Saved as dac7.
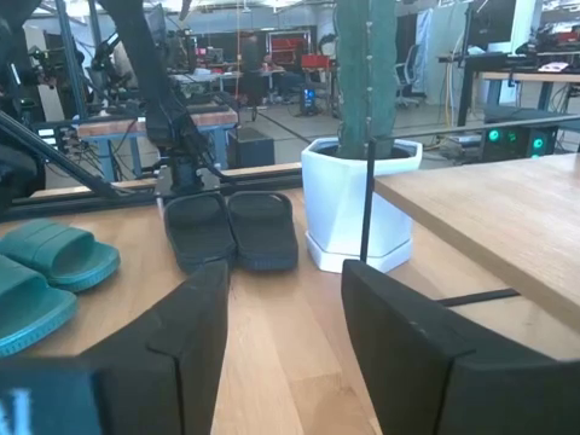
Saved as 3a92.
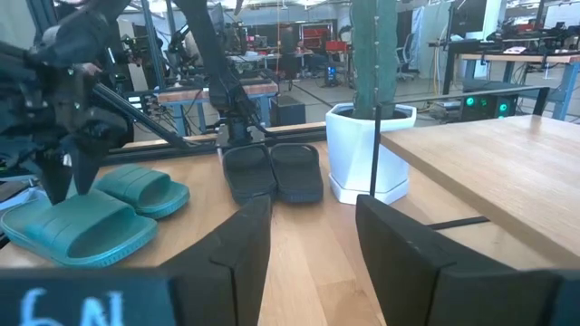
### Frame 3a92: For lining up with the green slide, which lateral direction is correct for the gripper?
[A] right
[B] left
B

